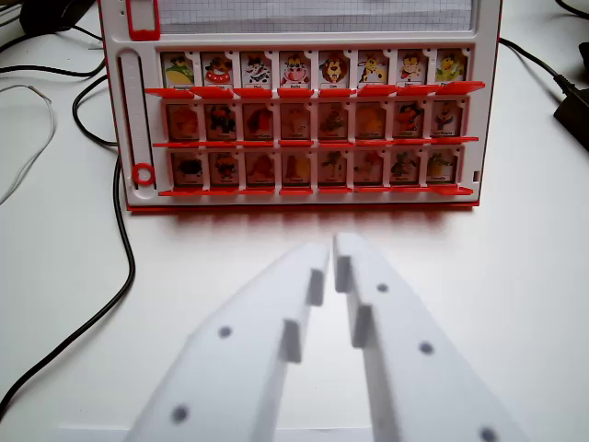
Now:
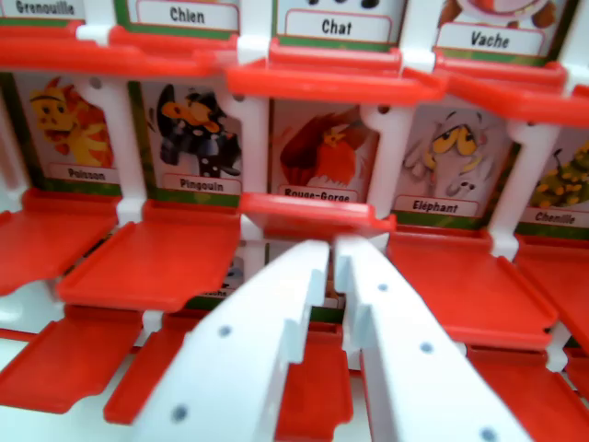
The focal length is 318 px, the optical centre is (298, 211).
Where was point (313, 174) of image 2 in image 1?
[257, 128]
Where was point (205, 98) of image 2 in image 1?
[224, 108]
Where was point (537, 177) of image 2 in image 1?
[316, 119]
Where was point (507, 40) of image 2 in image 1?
[299, 86]
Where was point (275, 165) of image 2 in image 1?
[245, 126]
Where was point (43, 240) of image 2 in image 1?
[181, 145]
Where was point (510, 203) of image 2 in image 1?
[312, 128]
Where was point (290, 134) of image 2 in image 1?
[248, 116]
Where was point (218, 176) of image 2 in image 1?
[228, 132]
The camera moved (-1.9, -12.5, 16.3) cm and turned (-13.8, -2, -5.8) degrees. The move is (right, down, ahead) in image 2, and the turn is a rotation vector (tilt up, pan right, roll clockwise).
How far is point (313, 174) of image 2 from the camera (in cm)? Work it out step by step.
Same point in image 1: (257, 128)
Lens distortion: small
Corrected for the turn = (257, 128) rotated by (13.8, 2, 5.8) degrees = (278, 36)
Parallax in y = 36 - 174 = -138 px
Pixels from centre = 36 - 211 = -175 px
Depth = (focal length × move down - pixels from centre × move ahead) / parallax = (318 × (-12.5) - (-175) × 16.3) / (-138) = (-3975 - (-2852.5)) / (-138) = -1122.5 / (-138) = 8.1 cm
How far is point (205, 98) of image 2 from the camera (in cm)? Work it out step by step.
Same point in image 1: (224, 108)
Lens distortion: small
Corrected for the turn = (224, 108) rotated by (13.8, 2, 5.8) degrees = (244, 8)
Parallax in y = 8 - 98 = -90 px
Pixels from centre = 8 - 211 = -203 px
Depth = (focal length × move down - pixels from centre × move ahead) / parallax = (318 × (-12.5) - (-203) × 16.3) / (-90) = (-3975 - (-3308.9)) / (-90) = -666.1 / (-90) = 7.4 cm
